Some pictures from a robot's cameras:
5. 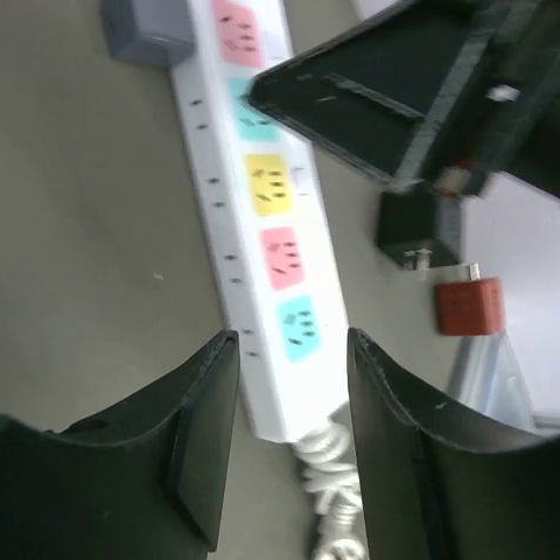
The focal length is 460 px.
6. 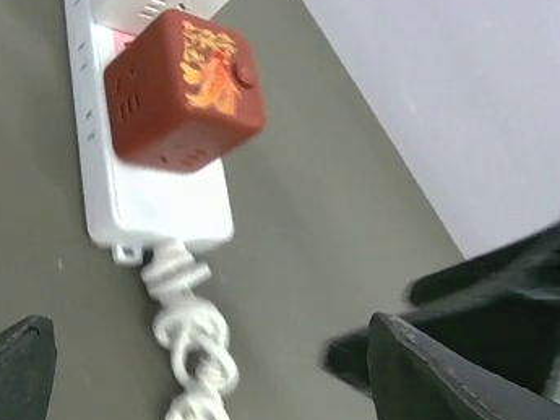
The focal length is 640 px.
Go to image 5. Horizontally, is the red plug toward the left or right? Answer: right
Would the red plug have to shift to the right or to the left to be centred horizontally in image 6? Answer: right
